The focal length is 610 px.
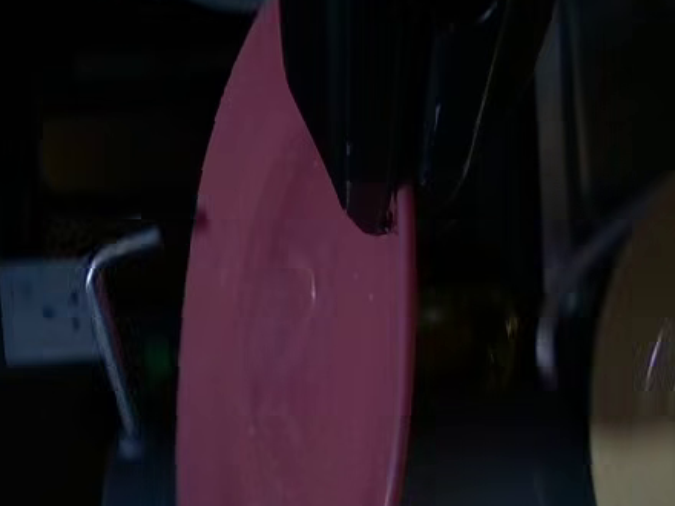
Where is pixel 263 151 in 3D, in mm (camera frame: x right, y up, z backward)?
(-26, 35, -217)

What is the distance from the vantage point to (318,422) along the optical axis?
170mm

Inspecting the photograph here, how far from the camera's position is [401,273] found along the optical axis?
0.086 m

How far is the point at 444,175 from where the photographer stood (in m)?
0.082

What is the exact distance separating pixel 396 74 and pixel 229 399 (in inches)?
7.87

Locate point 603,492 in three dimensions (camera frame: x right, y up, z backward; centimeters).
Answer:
(10.9, -9.8, -23.9)

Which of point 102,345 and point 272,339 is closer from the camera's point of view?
point 272,339

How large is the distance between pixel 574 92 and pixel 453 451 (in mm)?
247

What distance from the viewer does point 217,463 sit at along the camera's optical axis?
241 millimetres

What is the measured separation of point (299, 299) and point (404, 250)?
0.111 m

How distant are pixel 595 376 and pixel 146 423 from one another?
0.234 metres

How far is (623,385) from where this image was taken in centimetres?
24.1

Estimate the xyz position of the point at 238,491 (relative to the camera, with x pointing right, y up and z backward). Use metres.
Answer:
(-0.038, -0.090, -0.223)

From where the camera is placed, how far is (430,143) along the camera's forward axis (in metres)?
0.078

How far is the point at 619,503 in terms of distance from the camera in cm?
23.5

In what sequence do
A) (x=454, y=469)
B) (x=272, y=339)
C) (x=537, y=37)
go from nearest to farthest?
1. (x=537, y=37)
2. (x=272, y=339)
3. (x=454, y=469)

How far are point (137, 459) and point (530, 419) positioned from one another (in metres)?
0.213

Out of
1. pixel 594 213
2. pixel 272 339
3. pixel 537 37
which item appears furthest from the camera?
pixel 594 213

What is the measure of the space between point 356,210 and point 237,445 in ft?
0.560

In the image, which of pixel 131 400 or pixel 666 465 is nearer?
pixel 666 465

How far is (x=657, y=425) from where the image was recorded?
0.766 ft

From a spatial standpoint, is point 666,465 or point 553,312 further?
point 553,312

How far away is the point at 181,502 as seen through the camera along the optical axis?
248 mm
